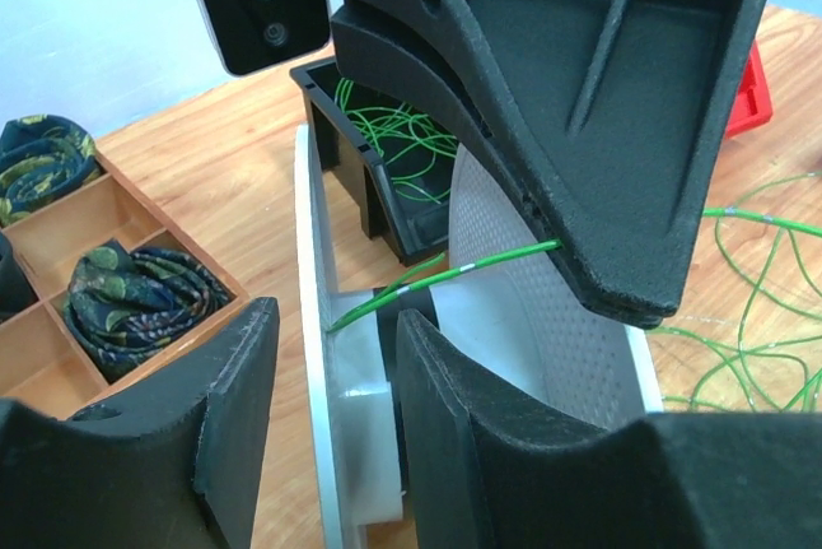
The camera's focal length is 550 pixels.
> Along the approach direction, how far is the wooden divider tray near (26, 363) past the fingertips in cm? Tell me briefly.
Looks like 7.3 cm.
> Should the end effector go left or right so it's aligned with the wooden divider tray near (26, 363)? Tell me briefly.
Left, judging by the image.
